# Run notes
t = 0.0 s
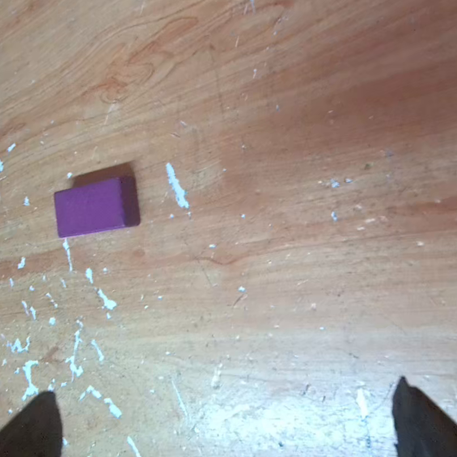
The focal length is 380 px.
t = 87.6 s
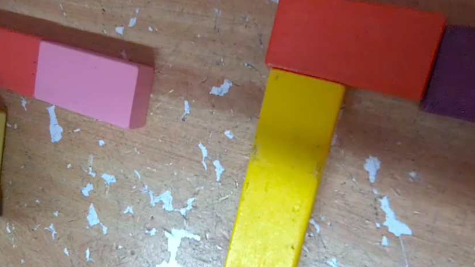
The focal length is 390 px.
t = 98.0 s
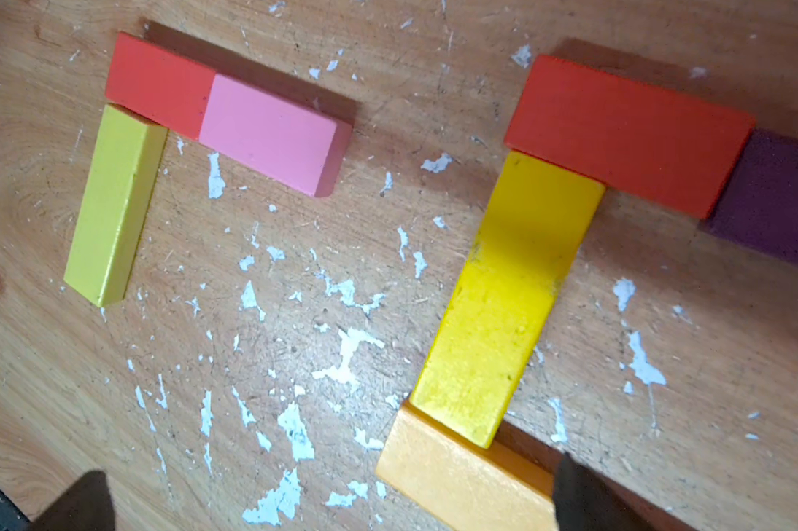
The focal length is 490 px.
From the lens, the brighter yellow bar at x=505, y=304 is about 6 in away.
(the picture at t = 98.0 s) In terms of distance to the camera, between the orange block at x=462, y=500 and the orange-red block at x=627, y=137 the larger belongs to the orange block.
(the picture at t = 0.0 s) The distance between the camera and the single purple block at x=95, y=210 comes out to 9 in.
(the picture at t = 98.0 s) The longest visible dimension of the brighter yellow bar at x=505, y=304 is 4 in.
